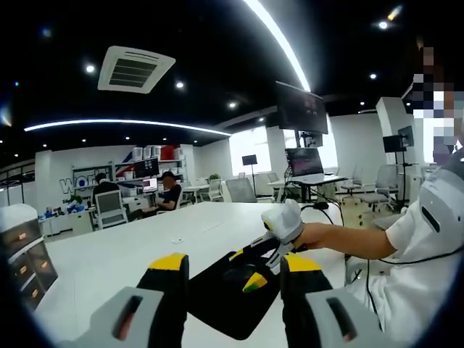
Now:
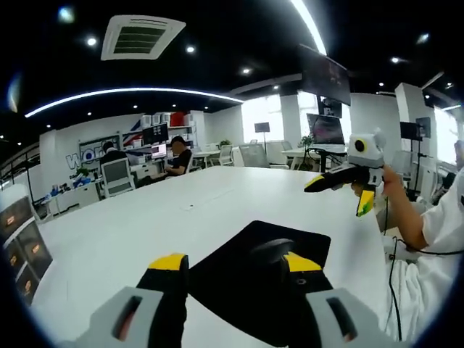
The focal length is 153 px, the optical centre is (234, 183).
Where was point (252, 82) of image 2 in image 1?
[239, 115]
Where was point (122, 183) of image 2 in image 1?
[115, 215]
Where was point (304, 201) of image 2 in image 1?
hidden
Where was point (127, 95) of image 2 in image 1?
[120, 126]
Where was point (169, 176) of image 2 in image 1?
[160, 210]
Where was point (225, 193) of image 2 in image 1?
[210, 227]
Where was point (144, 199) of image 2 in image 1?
[139, 232]
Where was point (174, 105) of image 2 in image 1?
[164, 139]
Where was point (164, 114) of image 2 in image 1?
[154, 148]
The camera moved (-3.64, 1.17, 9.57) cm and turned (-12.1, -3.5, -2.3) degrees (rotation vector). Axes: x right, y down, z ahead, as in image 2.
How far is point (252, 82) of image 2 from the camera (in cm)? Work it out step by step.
Match in image 1: (239, 115)
Lens distortion: too large to triangulate
Depth: about 388.5 cm
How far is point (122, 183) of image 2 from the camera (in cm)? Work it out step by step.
Match in image 1: (115, 215)
Lens distortion: too large to triangulate
Depth: about 174.8 cm
